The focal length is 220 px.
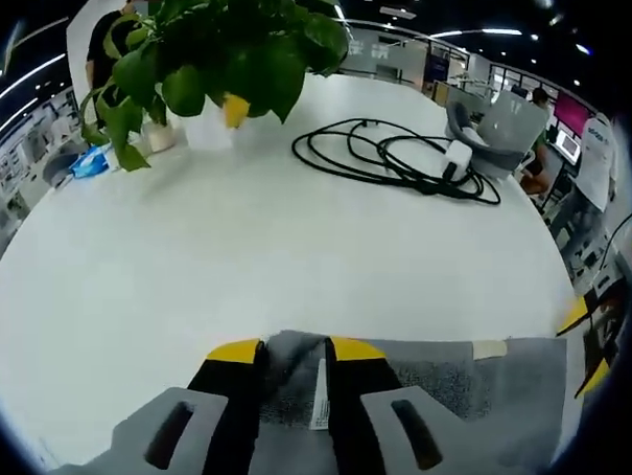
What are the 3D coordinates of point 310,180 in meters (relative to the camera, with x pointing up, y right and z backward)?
(0.063, -0.006, -0.240)

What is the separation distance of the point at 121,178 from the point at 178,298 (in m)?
0.29

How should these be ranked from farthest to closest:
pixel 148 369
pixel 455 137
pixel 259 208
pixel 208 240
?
1. pixel 455 137
2. pixel 259 208
3. pixel 208 240
4. pixel 148 369

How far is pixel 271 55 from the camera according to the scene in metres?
0.16

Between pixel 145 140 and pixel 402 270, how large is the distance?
0.43 metres

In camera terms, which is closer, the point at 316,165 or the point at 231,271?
the point at 231,271

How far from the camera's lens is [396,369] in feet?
0.36

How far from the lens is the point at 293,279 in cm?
15.5

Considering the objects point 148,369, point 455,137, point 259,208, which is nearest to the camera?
point 148,369

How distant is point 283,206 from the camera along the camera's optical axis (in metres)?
0.21

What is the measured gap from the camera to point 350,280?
0.515 ft

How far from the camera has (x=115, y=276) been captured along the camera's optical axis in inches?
5.45

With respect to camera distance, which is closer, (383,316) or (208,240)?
(383,316)

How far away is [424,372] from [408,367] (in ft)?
0.04

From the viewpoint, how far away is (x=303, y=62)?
172 millimetres

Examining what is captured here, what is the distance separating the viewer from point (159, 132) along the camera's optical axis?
28.2 cm

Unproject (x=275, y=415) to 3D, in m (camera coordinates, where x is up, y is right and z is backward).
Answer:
(-0.096, -0.020, -0.089)

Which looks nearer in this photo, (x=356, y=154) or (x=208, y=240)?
(x=208, y=240)

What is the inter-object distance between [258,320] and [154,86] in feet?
0.83

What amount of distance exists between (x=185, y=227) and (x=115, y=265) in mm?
87

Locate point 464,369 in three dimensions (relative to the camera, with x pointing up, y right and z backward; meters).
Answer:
(-0.091, 0.105, -0.107)

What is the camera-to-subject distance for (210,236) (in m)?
0.18

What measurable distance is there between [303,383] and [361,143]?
32.0cm
